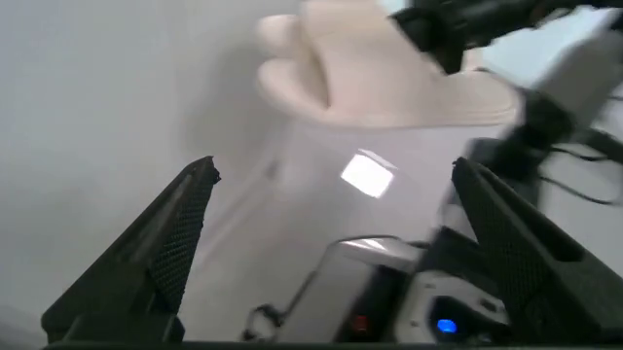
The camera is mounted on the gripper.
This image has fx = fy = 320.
Q: please estimate depth for point (463, 44)
A: Roughly 29.8cm
Q: From the camera, how far is point (431, 20)?
A: Roughly 30.3cm
Q: How far is point (431, 20) away from point (455, 44)?
A: Roughly 3.2cm
Q: What distance separates point (455, 44) from the camera?
A: Roughly 30.0cm
